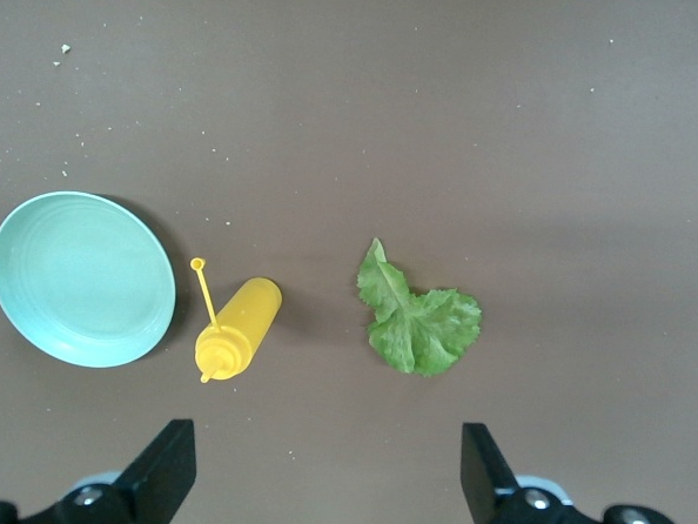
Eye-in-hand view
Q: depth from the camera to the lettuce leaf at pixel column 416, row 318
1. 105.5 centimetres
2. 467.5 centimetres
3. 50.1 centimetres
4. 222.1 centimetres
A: 3
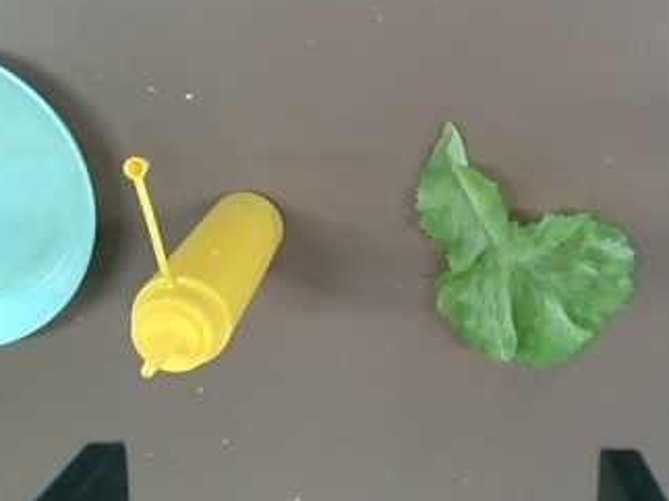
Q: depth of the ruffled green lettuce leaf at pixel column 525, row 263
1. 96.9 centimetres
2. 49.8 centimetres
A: 2
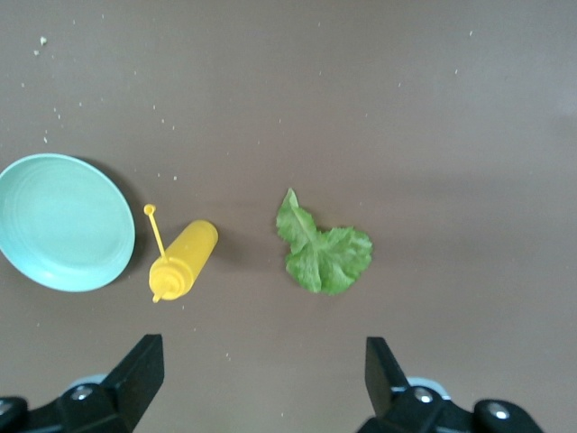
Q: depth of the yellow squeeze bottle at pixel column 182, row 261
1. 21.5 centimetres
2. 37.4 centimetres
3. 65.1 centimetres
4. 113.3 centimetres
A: 2
